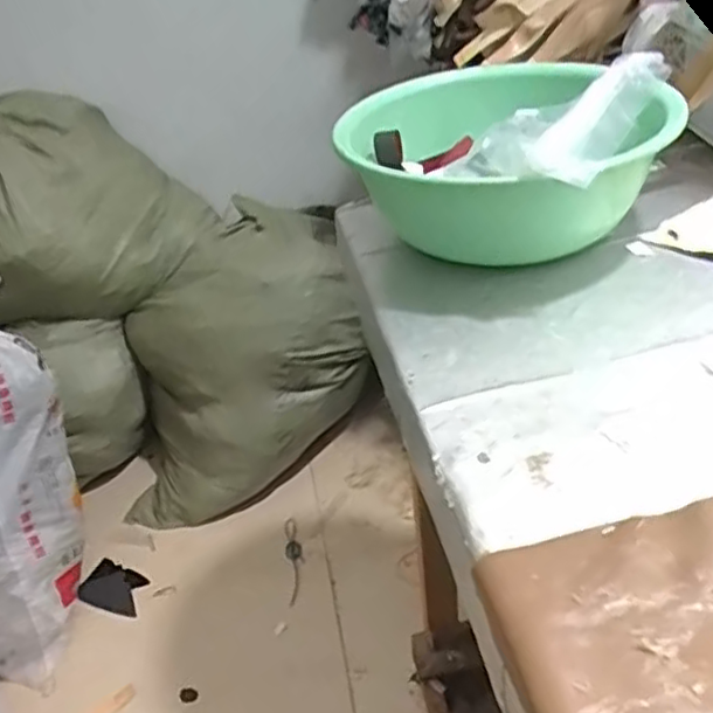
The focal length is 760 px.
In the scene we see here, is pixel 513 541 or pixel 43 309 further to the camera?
pixel 43 309

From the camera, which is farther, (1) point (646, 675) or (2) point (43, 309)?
(2) point (43, 309)

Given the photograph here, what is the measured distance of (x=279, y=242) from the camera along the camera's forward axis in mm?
1486

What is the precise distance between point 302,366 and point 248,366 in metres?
0.102

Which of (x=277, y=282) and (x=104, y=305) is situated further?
(x=104, y=305)

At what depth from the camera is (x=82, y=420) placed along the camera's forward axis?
4.826 ft

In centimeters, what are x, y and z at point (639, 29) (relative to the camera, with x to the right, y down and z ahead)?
(32.4, -37.3, 86.3)

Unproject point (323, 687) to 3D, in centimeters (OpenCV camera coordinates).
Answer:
(-5.2, 51.6, 117.9)

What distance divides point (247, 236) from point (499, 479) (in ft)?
3.583

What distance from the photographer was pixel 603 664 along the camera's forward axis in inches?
15.00

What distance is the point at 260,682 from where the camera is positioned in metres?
1.198

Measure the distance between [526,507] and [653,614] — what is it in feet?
0.321

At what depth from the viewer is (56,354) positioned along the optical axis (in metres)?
1.437

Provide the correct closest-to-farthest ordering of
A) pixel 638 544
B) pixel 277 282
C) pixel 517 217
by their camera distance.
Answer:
pixel 638 544
pixel 517 217
pixel 277 282

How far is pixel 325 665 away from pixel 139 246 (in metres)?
0.830

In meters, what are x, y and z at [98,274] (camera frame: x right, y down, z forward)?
(-0.484, -0.155, 1.419)

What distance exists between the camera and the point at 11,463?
4.054ft

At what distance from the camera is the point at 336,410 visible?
154.1 centimetres

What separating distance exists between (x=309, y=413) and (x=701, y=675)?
1.111 meters

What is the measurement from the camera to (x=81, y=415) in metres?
1.453

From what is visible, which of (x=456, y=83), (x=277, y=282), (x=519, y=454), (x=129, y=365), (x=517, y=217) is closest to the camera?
(x=519, y=454)

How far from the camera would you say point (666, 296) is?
0.639 metres

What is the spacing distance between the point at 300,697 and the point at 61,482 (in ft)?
1.763
